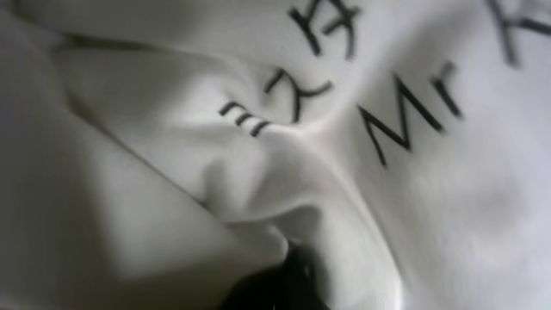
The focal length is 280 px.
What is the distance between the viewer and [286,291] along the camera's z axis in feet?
0.202
